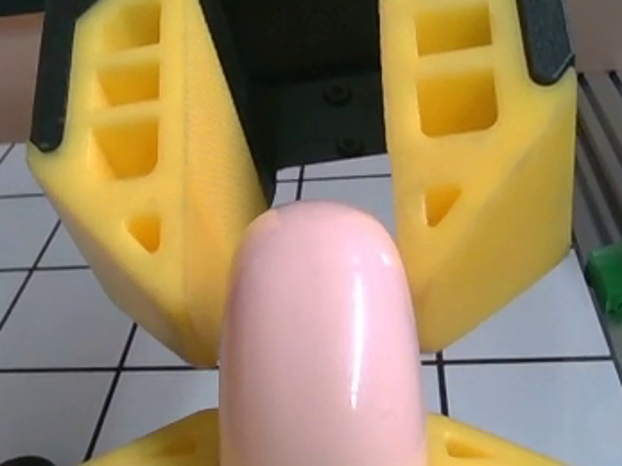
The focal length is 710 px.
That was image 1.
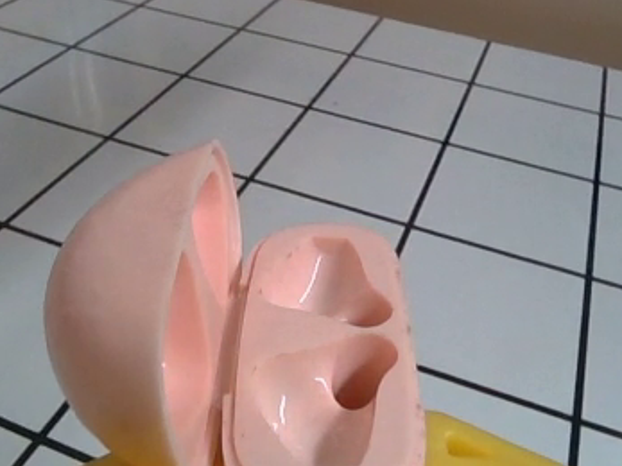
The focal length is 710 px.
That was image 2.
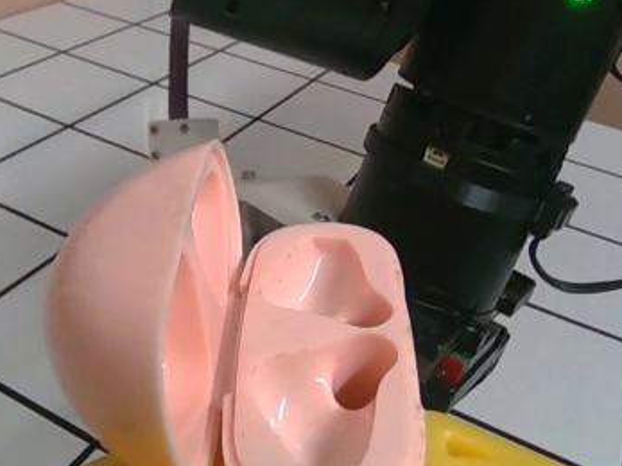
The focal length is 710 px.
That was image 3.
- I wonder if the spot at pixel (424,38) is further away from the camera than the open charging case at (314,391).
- Yes.
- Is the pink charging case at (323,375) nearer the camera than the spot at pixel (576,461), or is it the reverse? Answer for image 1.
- The pink charging case at (323,375) sits closer.
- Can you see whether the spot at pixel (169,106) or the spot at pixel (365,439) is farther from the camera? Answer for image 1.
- It's the spot at pixel (169,106).
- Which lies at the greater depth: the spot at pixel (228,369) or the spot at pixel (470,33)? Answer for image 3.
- The spot at pixel (470,33) is deeper.
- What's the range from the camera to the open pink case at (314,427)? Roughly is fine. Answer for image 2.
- Looks like 8 centimetres.
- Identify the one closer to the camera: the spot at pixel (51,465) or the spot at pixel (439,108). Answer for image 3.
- The spot at pixel (439,108) is the nearer one.
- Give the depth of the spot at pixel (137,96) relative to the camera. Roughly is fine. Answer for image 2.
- Around 50 centimetres.
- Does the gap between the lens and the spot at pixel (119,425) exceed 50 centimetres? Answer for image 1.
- No.
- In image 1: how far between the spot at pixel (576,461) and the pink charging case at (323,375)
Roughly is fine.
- approx 35 centimetres
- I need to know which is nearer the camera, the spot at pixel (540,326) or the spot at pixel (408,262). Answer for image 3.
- The spot at pixel (408,262) is nearer.
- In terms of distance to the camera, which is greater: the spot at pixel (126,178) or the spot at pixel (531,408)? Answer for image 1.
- The spot at pixel (531,408) is deeper.
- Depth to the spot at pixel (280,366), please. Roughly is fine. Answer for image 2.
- Its depth is about 8 centimetres.
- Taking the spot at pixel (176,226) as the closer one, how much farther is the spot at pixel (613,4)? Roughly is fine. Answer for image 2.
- Around 56 centimetres, I think.
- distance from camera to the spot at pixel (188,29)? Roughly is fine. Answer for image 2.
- I'd estimate 59 centimetres.
